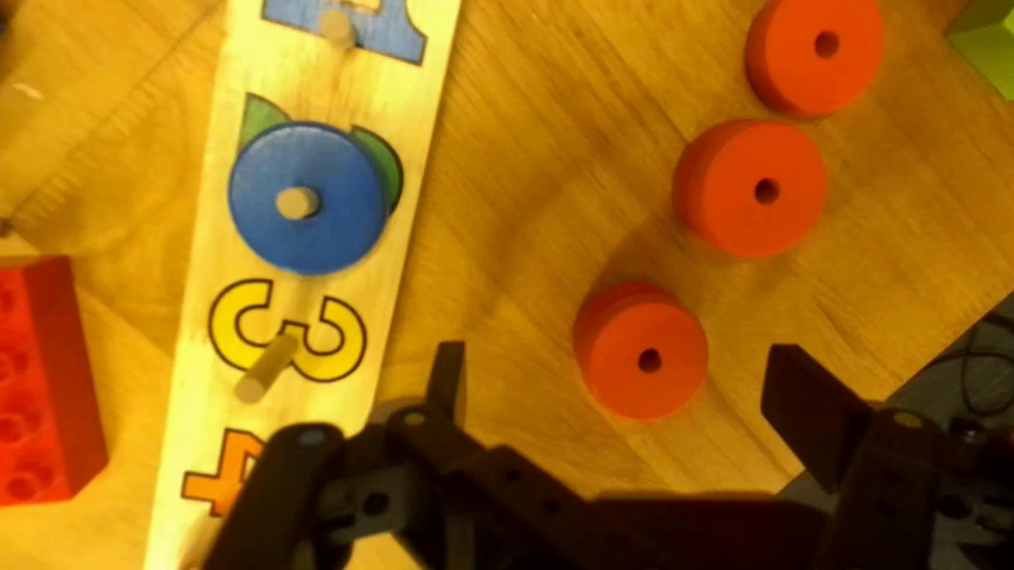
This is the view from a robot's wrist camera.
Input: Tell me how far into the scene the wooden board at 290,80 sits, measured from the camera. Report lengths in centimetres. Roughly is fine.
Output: Roughly 14 centimetres.
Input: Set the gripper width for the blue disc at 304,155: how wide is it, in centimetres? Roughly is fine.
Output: Roughly 4 centimetres.
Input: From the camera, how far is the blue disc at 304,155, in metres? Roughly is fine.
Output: Roughly 0.14 metres.
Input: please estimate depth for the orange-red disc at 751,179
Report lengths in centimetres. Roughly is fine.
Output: Roughly 16 centimetres.
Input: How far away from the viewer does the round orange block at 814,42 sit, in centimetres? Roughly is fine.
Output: Roughly 16 centimetres.
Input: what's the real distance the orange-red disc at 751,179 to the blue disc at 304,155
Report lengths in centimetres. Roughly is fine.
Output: Roughly 11 centimetres.
